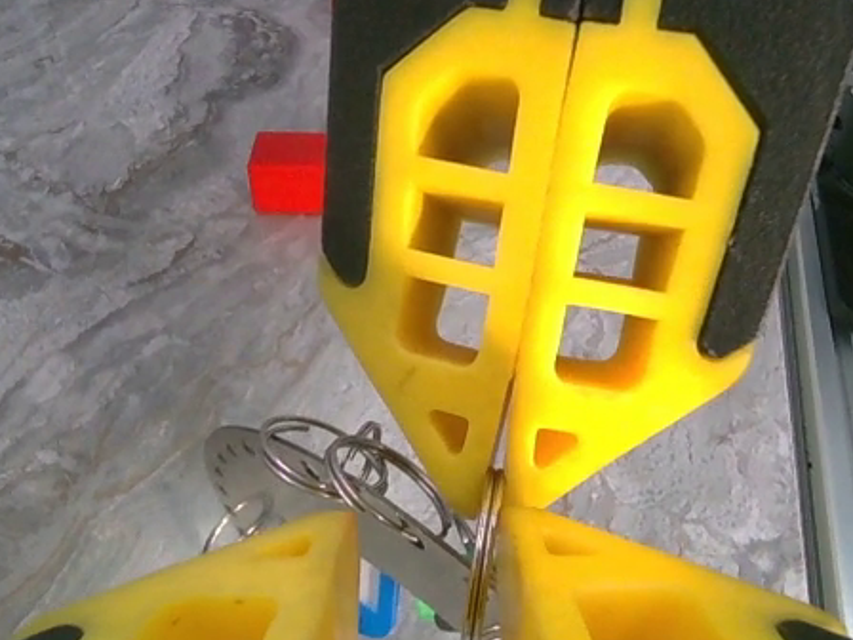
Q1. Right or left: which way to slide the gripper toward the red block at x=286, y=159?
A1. Easy: left.

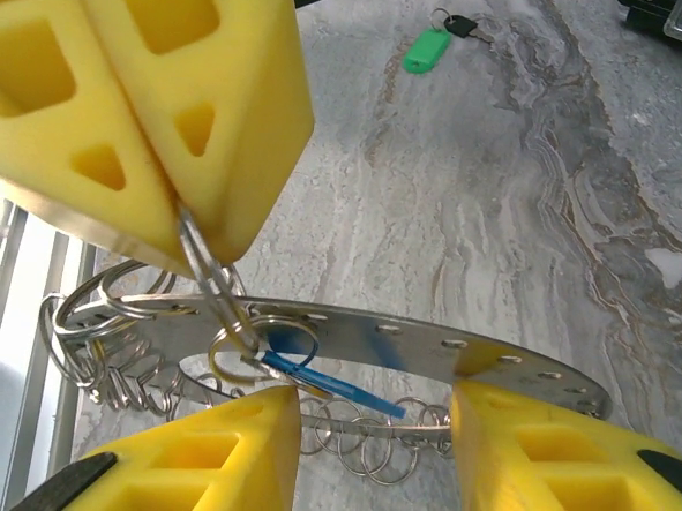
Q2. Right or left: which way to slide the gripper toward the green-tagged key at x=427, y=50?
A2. Easy: right.

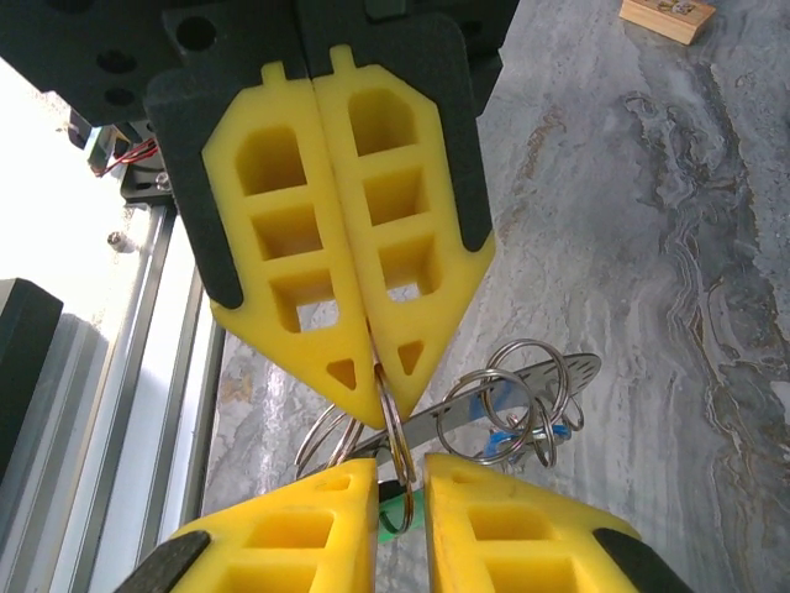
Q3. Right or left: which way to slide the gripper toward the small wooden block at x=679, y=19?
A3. Easy: right.

